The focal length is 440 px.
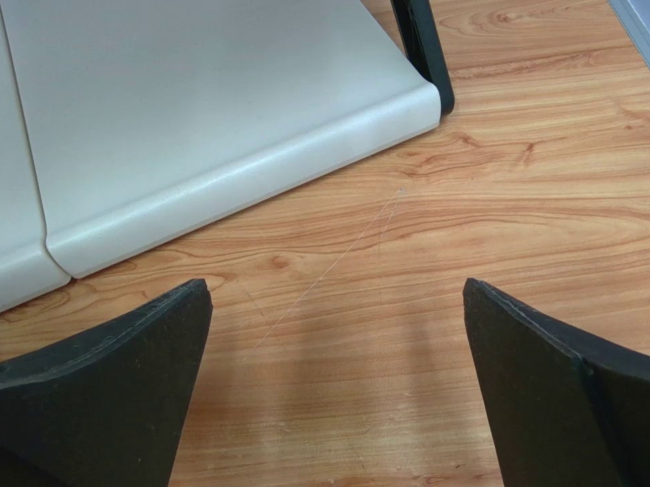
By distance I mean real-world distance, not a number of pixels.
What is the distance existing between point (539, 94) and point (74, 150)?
0.292 metres

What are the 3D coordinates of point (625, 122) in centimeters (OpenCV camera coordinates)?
(19.3, -7.8, 27.1)

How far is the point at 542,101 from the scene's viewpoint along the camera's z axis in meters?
0.282

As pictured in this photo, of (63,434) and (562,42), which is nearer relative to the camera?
(63,434)

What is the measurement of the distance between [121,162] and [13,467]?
0.206 meters

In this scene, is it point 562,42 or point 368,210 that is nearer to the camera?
point 368,210

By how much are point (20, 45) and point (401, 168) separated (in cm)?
26.6

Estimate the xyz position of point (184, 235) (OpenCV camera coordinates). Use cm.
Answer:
(-8.0, -0.5, 25.1)

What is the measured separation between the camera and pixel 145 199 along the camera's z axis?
0.232 metres

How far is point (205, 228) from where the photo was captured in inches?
9.91

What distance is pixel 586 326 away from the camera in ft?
0.702

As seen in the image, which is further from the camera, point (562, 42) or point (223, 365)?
point (562, 42)

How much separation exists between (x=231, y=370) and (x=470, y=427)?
115 millimetres

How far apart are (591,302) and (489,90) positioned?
6.01 inches

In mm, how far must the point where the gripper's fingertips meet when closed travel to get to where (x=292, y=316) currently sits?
81

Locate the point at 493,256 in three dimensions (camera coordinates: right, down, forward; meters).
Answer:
(0.092, 0.007, 0.234)

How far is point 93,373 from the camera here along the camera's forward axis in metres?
0.082

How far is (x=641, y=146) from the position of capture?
0.860 ft

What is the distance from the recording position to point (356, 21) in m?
0.286

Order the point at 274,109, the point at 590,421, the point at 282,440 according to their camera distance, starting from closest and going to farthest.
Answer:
the point at 590,421
the point at 282,440
the point at 274,109

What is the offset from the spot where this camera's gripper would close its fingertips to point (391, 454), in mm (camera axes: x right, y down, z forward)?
(26, 77, 44)

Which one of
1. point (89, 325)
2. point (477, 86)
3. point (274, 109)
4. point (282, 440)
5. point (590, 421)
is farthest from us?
point (477, 86)

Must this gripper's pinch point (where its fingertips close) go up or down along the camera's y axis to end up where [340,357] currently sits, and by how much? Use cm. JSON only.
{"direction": "down", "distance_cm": 3.9}

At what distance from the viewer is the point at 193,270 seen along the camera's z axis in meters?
0.240

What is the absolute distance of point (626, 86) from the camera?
0.285m

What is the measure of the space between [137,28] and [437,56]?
7.93 inches

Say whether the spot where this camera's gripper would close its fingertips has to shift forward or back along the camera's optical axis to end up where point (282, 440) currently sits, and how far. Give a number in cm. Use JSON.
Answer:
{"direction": "forward", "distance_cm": 4.9}
